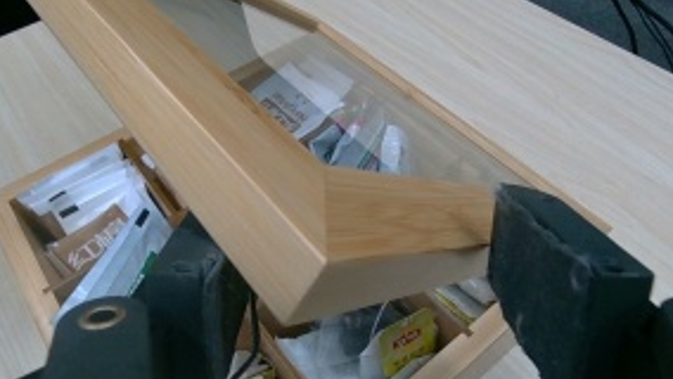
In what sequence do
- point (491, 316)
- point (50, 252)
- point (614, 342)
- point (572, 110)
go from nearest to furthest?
point (614, 342) → point (491, 316) → point (50, 252) → point (572, 110)

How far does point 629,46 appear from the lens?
56.76 inches

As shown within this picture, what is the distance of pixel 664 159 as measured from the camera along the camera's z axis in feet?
1.254

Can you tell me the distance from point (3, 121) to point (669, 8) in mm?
1765

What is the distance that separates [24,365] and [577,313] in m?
0.321

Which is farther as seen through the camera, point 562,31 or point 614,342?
point 562,31

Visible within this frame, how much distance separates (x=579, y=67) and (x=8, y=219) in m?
0.442

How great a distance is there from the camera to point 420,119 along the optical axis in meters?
0.304

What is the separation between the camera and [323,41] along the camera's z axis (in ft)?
1.174

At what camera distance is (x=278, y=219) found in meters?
0.072

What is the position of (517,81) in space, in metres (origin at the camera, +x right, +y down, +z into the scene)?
(0.153, -0.092, 0.438)

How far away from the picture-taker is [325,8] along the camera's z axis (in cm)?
51.1

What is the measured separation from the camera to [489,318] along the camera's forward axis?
0.750ft

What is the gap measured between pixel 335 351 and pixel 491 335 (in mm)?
74

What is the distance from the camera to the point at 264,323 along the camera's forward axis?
0.246m

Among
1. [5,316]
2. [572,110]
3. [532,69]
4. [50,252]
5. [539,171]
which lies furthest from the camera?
[532,69]

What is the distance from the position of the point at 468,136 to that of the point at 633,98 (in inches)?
8.62

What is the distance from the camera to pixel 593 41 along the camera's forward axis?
47.0 centimetres

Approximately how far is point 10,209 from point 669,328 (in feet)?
0.986

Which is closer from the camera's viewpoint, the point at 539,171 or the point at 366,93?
the point at 366,93

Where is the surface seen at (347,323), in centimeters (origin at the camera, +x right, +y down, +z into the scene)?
(0.5, 6.6, 25.5)

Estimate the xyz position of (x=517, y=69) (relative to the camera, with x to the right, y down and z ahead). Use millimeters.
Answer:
(156, -104, 447)

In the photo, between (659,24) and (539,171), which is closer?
(539,171)
